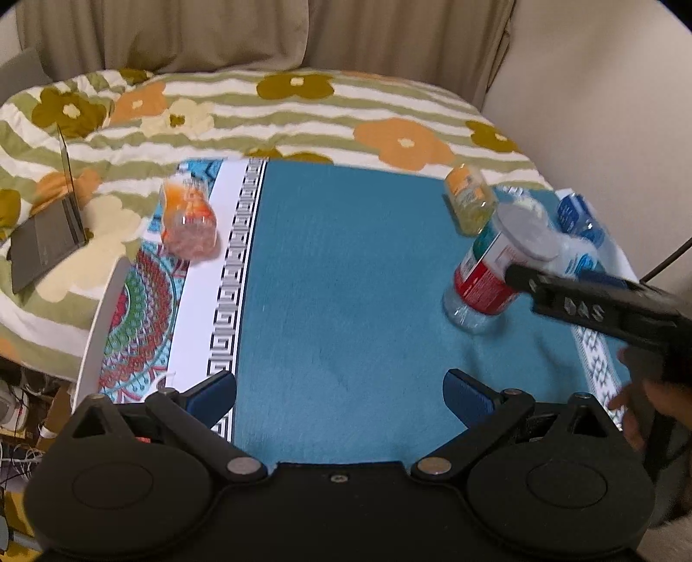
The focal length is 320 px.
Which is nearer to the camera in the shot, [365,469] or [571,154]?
[365,469]

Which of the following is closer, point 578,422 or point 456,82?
point 578,422

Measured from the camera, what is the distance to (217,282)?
0.965 feet

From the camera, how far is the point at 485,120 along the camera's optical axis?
101.6 centimetres

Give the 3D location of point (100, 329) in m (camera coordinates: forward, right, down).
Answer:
(0.221, -0.205, 0.025)

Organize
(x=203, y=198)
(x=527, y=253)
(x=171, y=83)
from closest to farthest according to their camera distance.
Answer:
(x=527, y=253)
(x=203, y=198)
(x=171, y=83)

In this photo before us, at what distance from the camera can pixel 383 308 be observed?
1.003 feet

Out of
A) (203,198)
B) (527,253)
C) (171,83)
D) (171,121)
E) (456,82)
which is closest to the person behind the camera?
(527,253)

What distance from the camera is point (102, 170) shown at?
2.067 ft

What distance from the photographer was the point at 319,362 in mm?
269

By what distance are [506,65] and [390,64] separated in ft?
1.714

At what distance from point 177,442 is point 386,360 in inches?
8.85

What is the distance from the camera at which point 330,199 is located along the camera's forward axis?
376 millimetres

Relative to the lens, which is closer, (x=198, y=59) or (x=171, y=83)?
(x=171, y=83)

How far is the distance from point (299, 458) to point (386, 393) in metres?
0.091

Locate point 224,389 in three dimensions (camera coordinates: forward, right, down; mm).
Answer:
(127, -49, 38)

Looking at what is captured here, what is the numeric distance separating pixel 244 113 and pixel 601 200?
112.2cm

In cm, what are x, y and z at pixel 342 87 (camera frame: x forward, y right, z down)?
(91.3, 0.9, -71.1)

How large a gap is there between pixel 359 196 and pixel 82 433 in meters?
0.375

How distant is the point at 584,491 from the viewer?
41 mm

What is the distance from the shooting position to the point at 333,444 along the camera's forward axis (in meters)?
0.233

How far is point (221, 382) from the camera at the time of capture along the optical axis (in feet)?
0.410

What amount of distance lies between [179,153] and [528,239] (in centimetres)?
78.4
